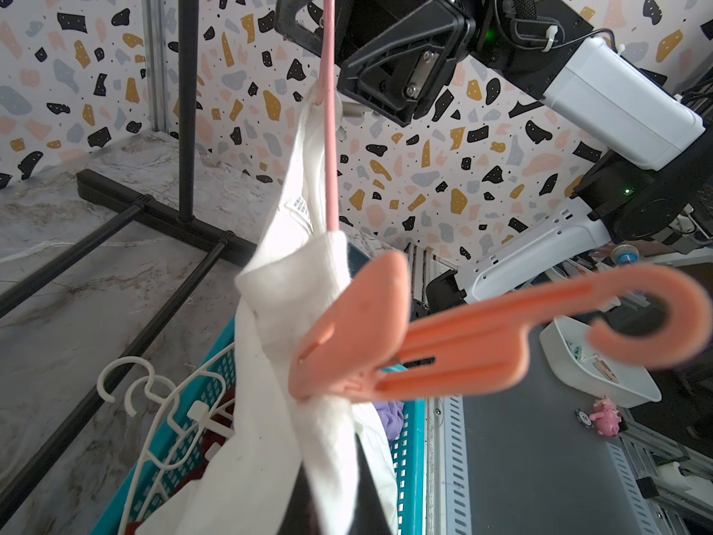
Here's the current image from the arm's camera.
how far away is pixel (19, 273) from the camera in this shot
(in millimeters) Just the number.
387

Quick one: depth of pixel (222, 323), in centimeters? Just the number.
46.3

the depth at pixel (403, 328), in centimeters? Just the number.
6.4

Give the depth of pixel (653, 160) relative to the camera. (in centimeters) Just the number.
35.8

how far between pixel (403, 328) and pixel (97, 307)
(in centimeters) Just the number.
50.5

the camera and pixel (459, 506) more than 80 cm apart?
No.

